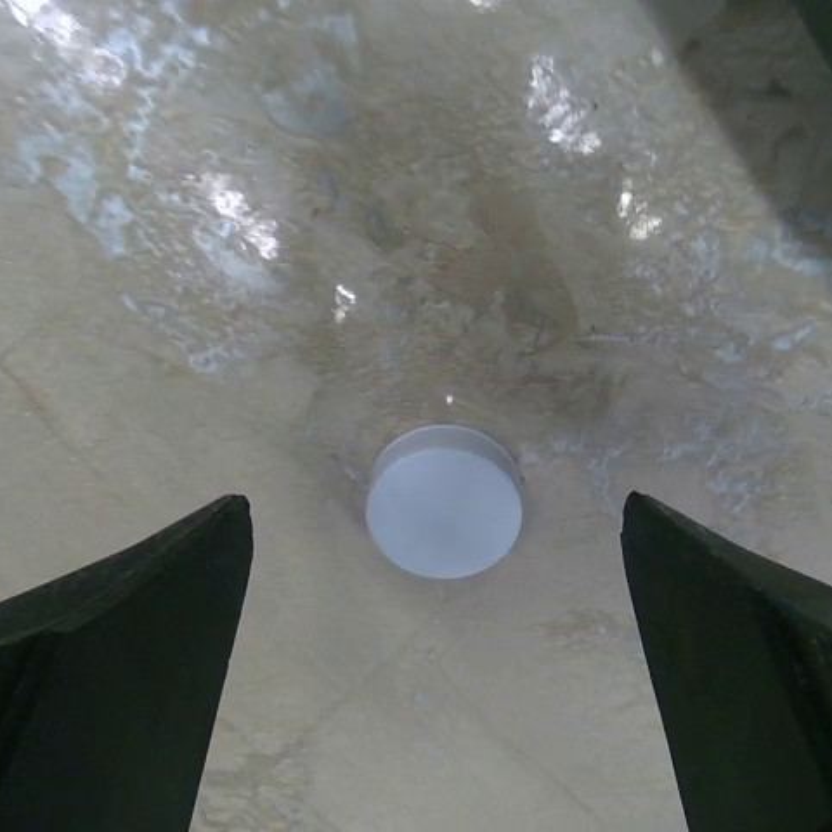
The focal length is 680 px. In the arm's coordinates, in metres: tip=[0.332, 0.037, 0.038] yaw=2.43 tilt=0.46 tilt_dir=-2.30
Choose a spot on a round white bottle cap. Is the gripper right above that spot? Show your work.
Round white bottle cap: at (444, 503)
Where the gripper would land: (435, 469)
Offset right in the image ~ 0.002 m
Offset up in the image ~ -0.010 m
Image right, in the arm's axes = (cos(yaw), sin(yaw)) = (cos(2.43), sin(2.43)) = (-0.757, 0.653)
Image up, in the arm's axes = (-sin(yaw), cos(yaw)) = (-0.653, -0.757)
Move = offset right * image right + offset up * image up = 0.002 * (-0.757, 0.653) + (-0.010) * (-0.653, -0.757) = (0.005, 0.009) m
Target = tip + move = (0.332, 0.037) + (0.005, 0.009) = (0.337, 0.046) m
Distance to move = sqrt(0.005**2 + 0.009**2) = 0.010 m
Lined up (within 0.02 m)? 0.010 < 0.02, so yes
